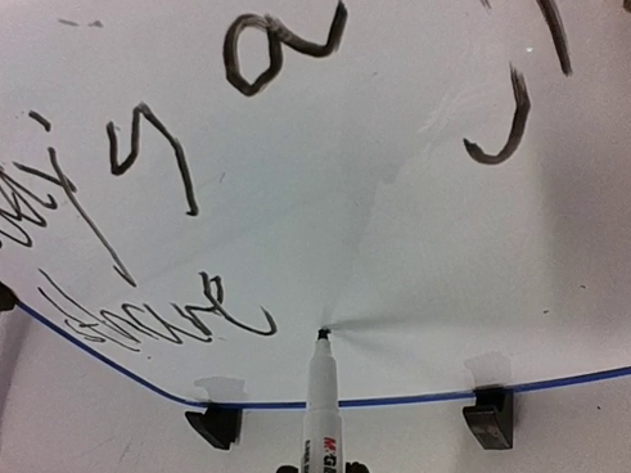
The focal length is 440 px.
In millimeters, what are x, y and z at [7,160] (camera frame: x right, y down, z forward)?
(-88, -23, 105)

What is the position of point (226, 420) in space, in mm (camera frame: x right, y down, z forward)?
(-52, 106, 238)

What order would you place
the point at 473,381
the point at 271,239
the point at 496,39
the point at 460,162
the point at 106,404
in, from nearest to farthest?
the point at 496,39, the point at 460,162, the point at 271,239, the point at 473,381, the point at 106,404

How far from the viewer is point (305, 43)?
70mm

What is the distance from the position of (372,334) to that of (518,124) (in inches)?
3.51

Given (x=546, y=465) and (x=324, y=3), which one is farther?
(x=546, y=465)

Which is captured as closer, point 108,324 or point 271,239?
point 271,239

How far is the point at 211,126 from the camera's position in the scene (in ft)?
0.288

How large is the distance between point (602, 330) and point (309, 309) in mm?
96

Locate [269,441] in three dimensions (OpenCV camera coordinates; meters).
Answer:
(-0.026, 0.115, 0.229)

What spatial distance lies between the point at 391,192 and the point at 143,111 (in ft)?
0.183

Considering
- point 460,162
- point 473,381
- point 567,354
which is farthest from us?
point 473,381

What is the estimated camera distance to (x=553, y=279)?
0.106m

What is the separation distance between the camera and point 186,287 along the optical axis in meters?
0.139

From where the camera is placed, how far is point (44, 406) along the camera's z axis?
38.8 cm

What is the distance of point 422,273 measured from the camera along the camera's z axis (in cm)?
11.3

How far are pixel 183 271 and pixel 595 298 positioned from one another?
0.124 meters

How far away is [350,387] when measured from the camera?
184 millimetres

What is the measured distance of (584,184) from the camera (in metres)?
0.080

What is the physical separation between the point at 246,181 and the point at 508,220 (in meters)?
0.060

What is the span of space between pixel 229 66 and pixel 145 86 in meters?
0.019

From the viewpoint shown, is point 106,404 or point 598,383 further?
point 106,404

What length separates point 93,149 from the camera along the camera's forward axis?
0.319ft
